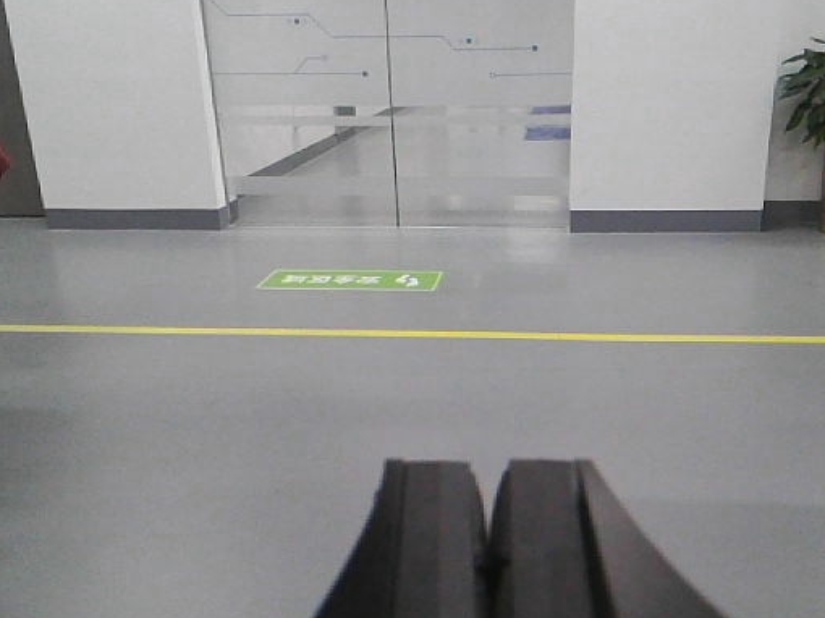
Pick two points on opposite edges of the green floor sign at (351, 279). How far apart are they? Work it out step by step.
True size: about 76.0 cm
Opposite edges: (266, 279), (439, 281)
Apparent size = sqrt((439 - 266)^2 + (281 - 279)^2) = 173 px
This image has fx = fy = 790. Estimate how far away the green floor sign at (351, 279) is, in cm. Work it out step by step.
Distance from the camera = focal length * true size / apparent size = 790 * 76.0 / 173 = 347.1 cm
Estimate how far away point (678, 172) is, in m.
4.053
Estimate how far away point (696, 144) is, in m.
4.007
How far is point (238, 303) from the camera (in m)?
3.150
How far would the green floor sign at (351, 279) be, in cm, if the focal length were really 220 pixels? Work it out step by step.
Distance from the camera = focal length * true size / apparent size = 220 * 76.0 / 173 = 96.6 cm
